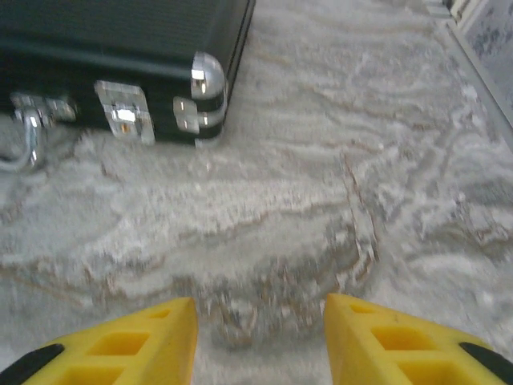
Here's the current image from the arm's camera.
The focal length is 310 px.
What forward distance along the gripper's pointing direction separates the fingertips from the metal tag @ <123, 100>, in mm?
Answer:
Approximately 105mm
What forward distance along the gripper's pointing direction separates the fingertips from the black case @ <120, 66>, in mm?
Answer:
Approximately 101mm
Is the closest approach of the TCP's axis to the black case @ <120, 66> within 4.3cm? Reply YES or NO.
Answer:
NO
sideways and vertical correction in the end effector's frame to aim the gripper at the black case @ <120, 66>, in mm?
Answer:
Left: 70mm, up: 63mm
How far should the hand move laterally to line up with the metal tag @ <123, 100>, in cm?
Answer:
Left: 7.3cm
